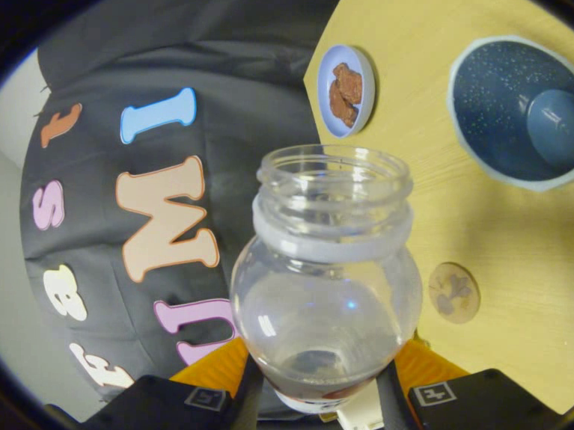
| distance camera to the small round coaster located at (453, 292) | 0.243m |
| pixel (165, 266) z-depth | 0.648m |
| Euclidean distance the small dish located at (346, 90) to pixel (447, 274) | 0.376m |
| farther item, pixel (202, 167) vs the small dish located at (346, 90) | pixel (202, 167) |
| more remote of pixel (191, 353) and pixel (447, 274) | pixel (191, 353) |
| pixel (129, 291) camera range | 0.625m |
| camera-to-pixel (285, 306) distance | 0.073m |
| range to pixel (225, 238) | 0.679m |
